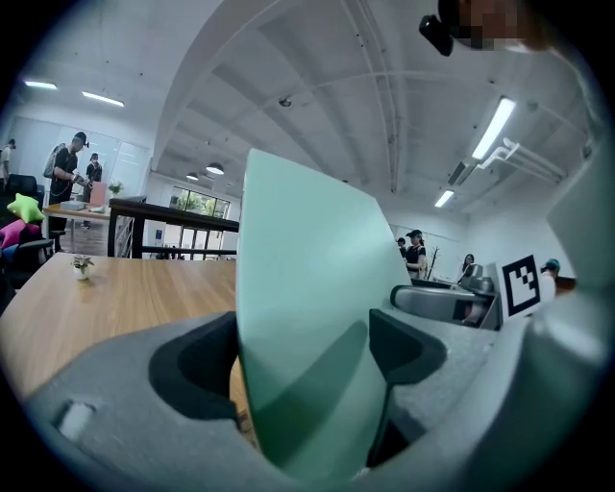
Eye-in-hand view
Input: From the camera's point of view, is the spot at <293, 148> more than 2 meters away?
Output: Yes.
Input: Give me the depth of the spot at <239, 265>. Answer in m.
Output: 0.085 meters.
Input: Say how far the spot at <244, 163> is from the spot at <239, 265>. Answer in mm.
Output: 6500 millimeters.
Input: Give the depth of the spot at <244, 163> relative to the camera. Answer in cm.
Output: 521.3 centimeters.
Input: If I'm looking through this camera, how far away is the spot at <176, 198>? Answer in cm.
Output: 496.9 centimeters.
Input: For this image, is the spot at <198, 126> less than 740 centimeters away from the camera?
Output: Yes.
